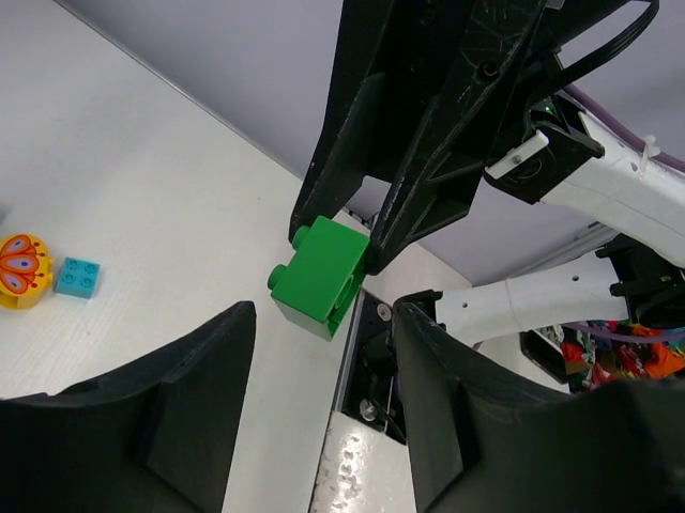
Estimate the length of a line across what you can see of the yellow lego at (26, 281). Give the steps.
Real size ≈ 6.7 cm
Edges: (26, 234), (26, 308)
Apparent size = 308 − 234 = 74 px
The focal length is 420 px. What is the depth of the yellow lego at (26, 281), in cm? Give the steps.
Distance = focal length × real size ÷ apparent size = 420 × 6.7 ÷ 74 = 38.0 cm
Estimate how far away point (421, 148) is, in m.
0.138
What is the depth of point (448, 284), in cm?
83.0
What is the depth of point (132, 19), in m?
0.618
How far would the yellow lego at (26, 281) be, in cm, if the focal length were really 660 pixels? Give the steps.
Distance = focal length × real size ÷ apparent size = 660 × 6.7 ÷ 74 = 59.8 cm
